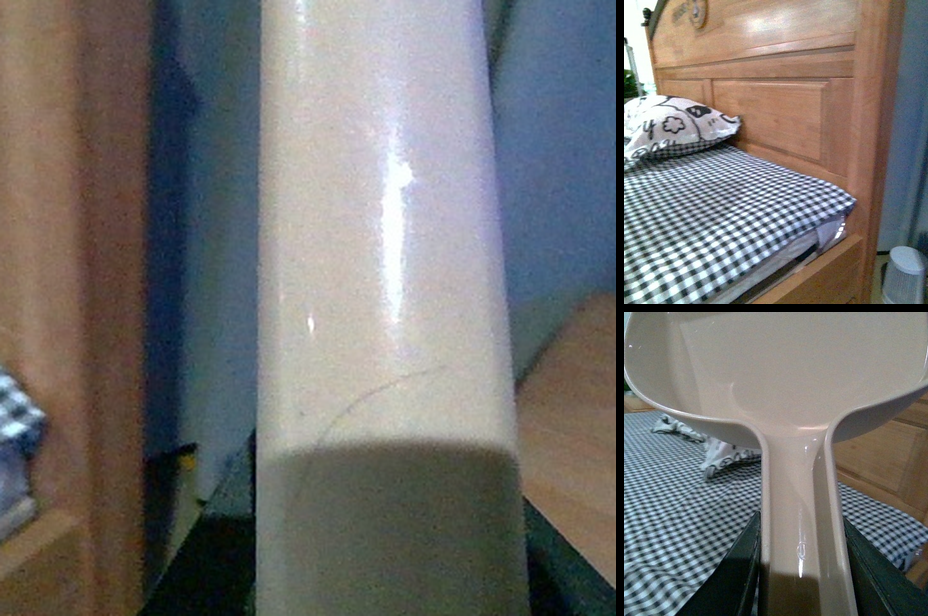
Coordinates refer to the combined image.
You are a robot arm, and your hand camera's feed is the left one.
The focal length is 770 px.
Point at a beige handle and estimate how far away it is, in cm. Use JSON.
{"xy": [383, 180], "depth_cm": 7.5}
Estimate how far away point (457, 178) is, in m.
0.08
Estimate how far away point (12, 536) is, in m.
0.51
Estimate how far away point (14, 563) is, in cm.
49.1
